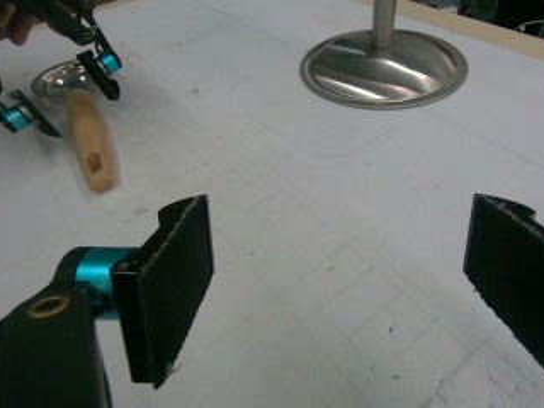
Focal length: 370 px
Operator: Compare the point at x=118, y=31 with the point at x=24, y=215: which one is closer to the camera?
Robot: The point at x=24, y=215, by the look of it.
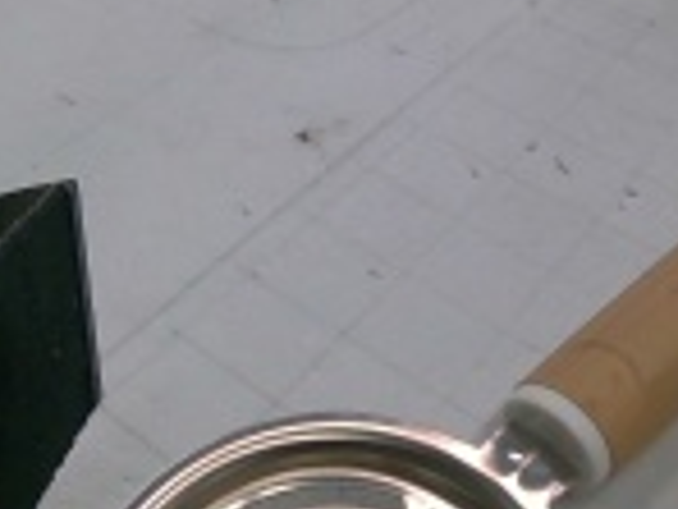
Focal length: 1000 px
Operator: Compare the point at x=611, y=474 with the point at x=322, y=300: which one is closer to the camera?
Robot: The point at x=611, y=474, by the look of it.
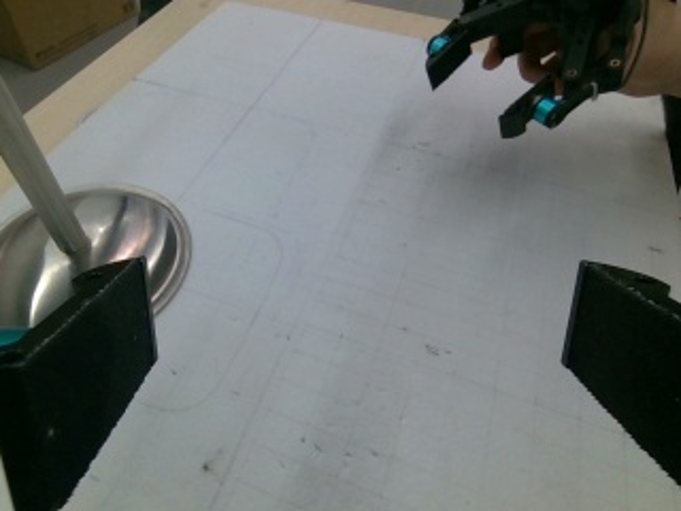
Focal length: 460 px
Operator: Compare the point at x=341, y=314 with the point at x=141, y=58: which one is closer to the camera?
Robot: The point at x=341, y=314, by the look of it.
